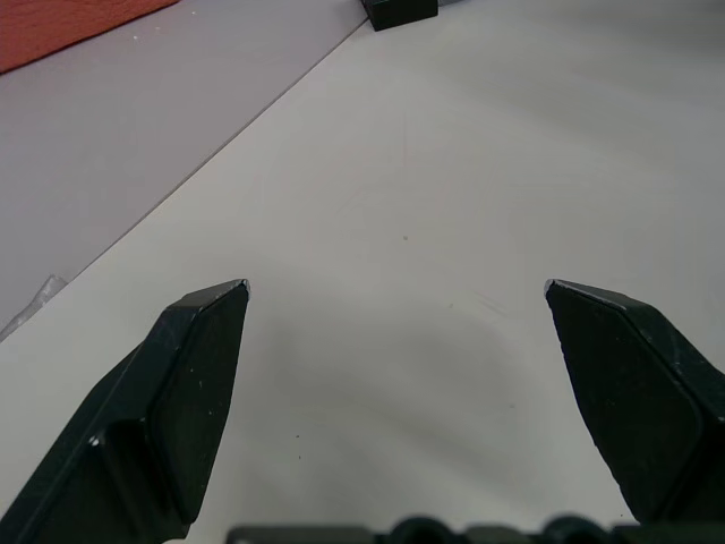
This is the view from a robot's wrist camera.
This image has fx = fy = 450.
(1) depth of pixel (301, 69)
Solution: It's 290 mm away.
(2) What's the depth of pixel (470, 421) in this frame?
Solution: Approximately 130 mm.
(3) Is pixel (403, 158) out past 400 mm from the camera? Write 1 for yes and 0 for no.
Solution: 0
